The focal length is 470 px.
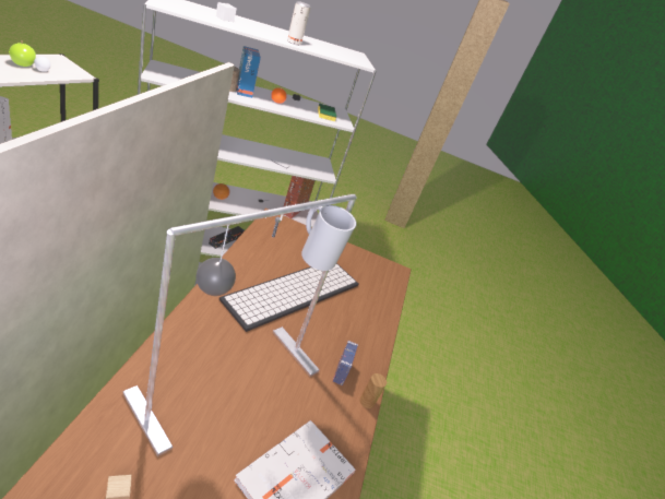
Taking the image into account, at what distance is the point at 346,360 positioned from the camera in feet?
3.717

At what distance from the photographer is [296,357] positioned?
3.852ft

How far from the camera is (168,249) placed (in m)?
0.690

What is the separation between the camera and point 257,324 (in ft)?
4.000

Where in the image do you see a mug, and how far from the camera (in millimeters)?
(327, 237), 865 millimeters

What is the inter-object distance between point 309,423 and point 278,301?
37.8 cm

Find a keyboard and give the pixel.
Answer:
[284,296]

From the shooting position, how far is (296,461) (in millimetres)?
947

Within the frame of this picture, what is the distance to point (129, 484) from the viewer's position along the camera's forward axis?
0.805 m

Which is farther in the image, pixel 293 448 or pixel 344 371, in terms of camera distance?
pixel 344 371

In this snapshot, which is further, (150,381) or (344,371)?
(344,371)

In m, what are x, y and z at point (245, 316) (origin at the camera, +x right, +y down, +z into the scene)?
(-0.228, 0.174, 1.225)

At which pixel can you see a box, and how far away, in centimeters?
[345,363], 112.6 centimeters

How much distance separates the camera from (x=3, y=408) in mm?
1053

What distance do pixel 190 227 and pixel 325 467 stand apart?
578mm

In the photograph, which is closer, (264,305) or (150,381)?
(150,381)

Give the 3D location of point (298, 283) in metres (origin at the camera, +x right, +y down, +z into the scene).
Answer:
(-0.101, 0.101, 1.396)

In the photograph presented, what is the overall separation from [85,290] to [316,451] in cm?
69.7

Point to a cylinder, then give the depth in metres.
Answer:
[372, 391], 1.094 metres

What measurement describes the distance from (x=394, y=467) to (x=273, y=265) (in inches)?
38.99

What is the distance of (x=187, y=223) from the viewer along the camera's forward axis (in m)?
1.643
